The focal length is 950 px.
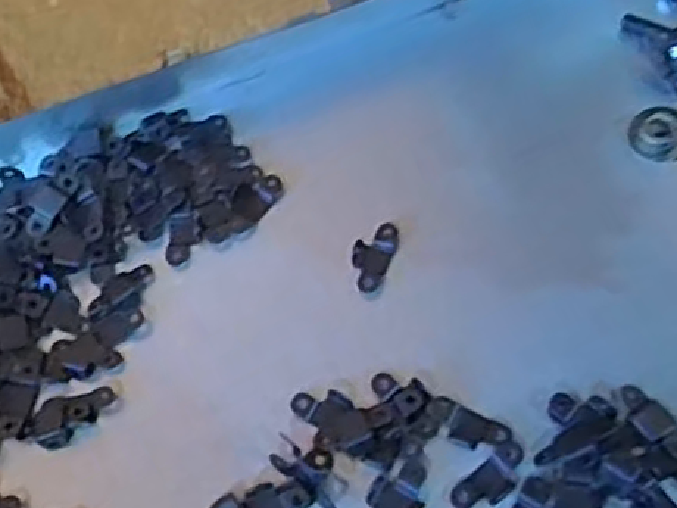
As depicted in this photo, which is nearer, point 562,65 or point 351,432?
point 351,432

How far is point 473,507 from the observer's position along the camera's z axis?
14.69 inches

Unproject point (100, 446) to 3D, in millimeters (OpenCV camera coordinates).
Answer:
(-103, 83, 407)

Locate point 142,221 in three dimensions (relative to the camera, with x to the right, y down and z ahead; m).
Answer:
(-0.093, -0.015, 0.446)

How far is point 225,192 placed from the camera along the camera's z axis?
44.6cm

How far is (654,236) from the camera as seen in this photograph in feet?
1.361

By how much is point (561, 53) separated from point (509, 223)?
9.3 cm

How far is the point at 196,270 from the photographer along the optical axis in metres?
0.439

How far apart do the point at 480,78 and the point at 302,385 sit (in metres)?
0.174

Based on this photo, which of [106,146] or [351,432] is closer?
[351,432]

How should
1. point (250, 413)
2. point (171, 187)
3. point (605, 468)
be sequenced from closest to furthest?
point (605, 468) → point (250, 413) → point (171, 187)

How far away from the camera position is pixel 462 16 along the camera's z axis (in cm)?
47.5

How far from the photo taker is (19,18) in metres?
1.247

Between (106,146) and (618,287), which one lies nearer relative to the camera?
(618,287)

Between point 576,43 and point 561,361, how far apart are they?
16.2 centimetres

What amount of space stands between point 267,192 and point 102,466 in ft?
0.474

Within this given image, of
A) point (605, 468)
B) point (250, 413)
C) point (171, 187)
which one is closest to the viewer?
point (605, 468)

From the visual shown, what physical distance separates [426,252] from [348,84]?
9.8cm

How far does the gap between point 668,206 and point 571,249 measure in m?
0.046

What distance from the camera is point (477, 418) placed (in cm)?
38.9

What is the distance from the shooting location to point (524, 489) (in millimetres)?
372

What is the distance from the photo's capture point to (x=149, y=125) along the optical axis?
18.48 inches

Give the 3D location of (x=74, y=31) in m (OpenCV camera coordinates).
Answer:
(-0.363, -0.305, 1.296)
